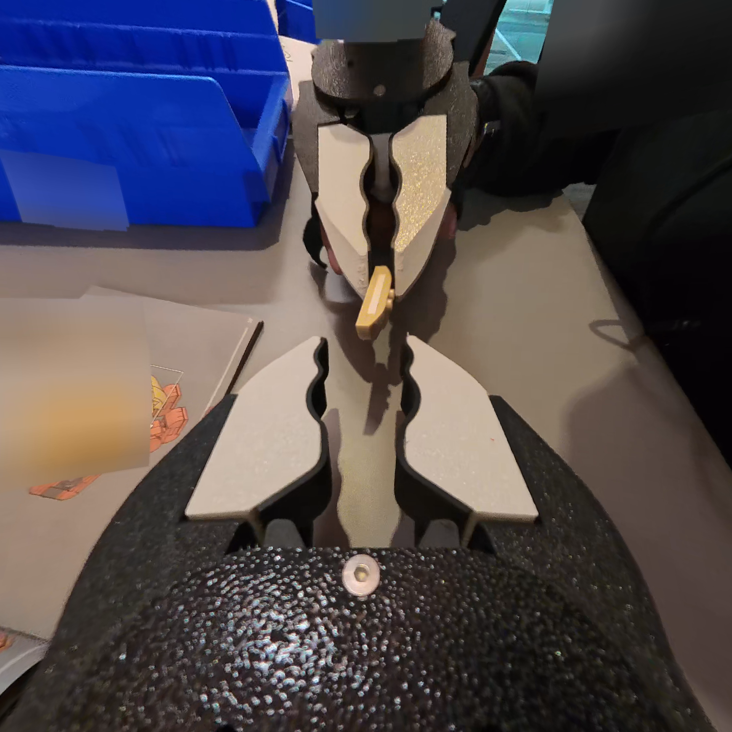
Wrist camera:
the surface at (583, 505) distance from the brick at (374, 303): 9 centimeters.
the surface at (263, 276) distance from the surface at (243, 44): 26 centimeters.
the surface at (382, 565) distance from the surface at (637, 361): 25 centimeters.
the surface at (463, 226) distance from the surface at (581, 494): 28 centimeters.
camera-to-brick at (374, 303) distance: 13 centimeters.
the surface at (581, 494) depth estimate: 7 centimeters.
